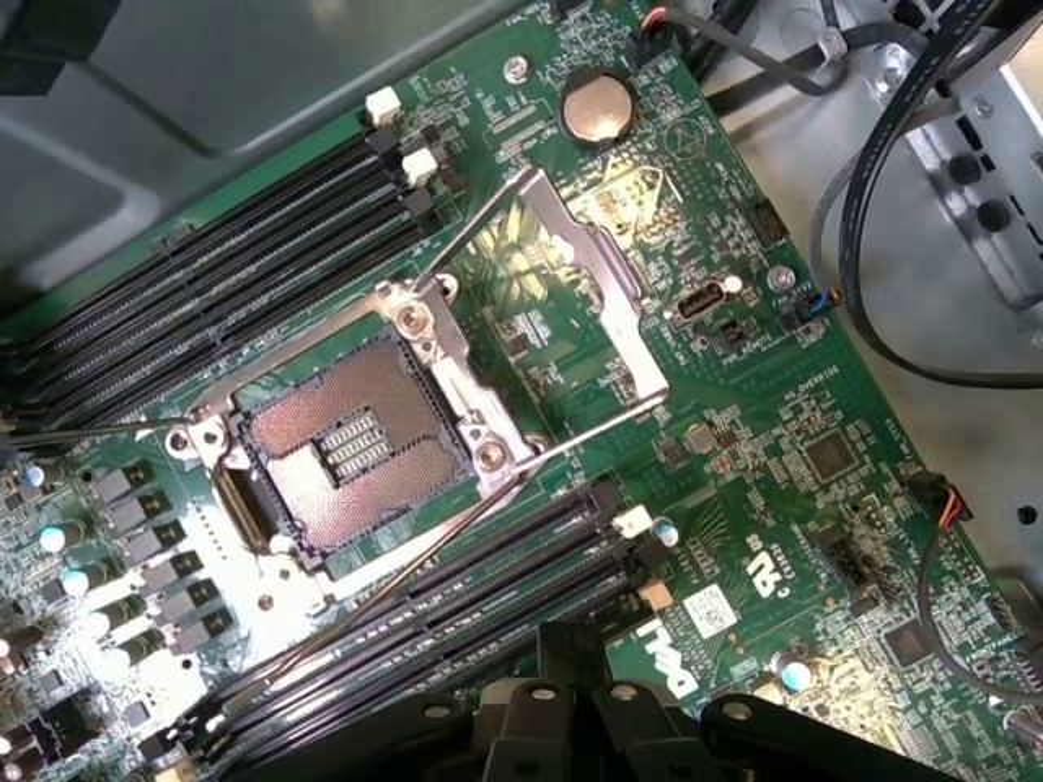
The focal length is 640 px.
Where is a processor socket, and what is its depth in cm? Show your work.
Location: (352, 439)
Edges: (267, 492), (439, 399)
Size in pixels = √((439 - 267)² + (492 - 399)²) = 196 px
True size ≈ 6.0 cm
Depth = focal length · true size / size in pixels = 640 · 6.0 / 196 = 19.6 cm
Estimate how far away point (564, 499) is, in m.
0.19
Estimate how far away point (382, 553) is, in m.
0.19
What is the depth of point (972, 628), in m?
0.18
